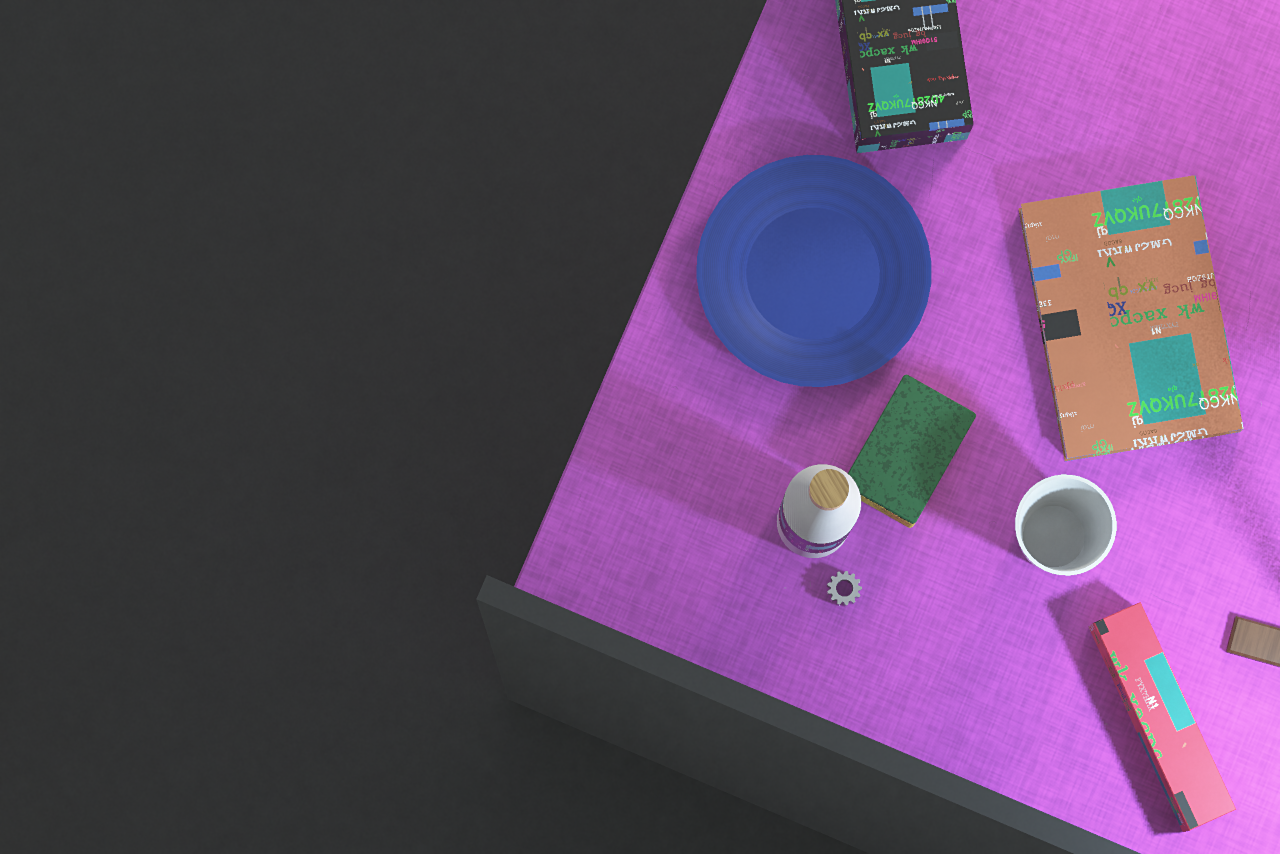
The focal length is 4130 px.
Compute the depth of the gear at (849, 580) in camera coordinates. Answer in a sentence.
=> Measured from the camera, the gear at (849, 580) is 3.35 m away.
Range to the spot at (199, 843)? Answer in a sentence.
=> The z-distance from the camera to the spot at (199, 843) is 4.25 m.
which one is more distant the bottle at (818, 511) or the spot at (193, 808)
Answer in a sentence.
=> Depth comparison of the bottle at (818, 511) and the spot at (193, 808): the farther is the spot at (193, 808).
